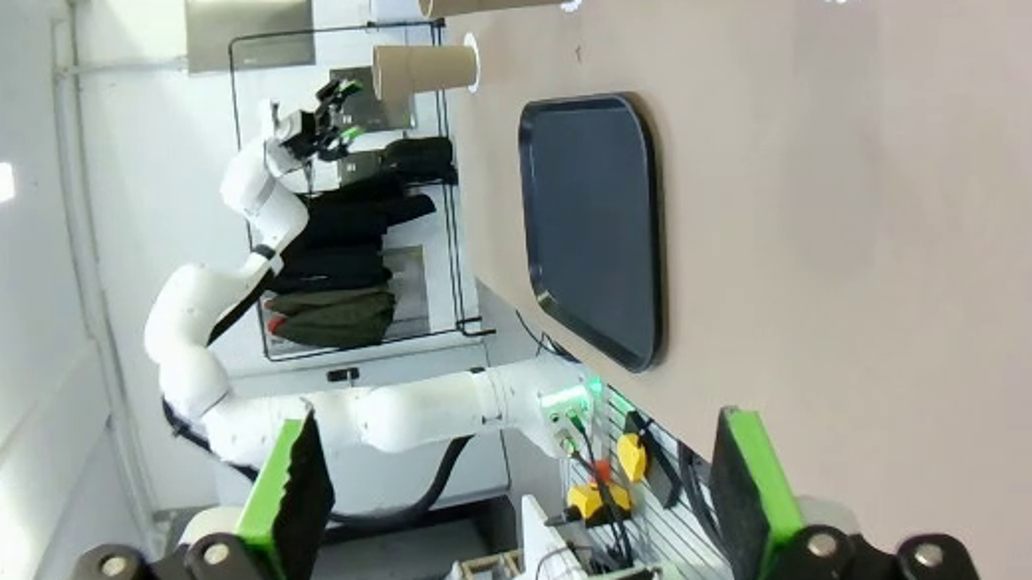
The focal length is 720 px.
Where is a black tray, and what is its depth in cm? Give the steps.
Location: (588, 167)
Opposite edges: (582, 99), (602, 350)
Size in the image = sqrt((602 - 582)^2 + (350 - 99)^2) = 252 px
Actual size ≈ 26.4 cm
Distance = focal length * actual size / size in the image = 720 * 26.4 / 252 = 75.4 cm
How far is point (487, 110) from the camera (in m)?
1.093
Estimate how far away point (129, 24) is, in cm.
401.3
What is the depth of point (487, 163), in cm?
113.2
